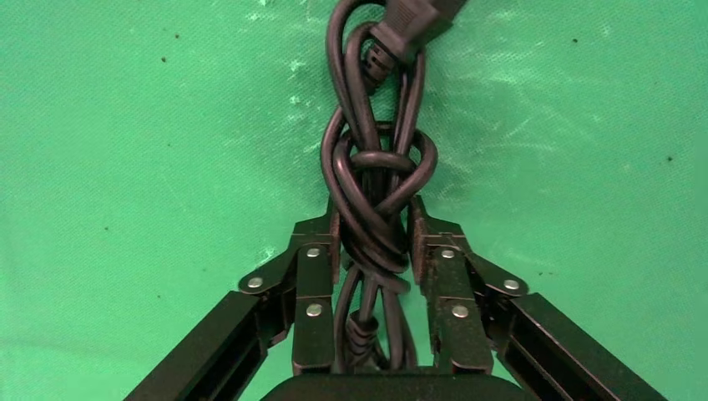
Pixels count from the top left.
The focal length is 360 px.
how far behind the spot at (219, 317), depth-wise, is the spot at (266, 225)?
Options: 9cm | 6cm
9cm
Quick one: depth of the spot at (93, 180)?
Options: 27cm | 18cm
18cm
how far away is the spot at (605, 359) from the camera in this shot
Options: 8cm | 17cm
8cm
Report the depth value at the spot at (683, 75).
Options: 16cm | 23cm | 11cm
16cm
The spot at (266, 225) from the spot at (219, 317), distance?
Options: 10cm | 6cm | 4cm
10cm
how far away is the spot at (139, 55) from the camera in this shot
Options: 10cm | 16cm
16cm
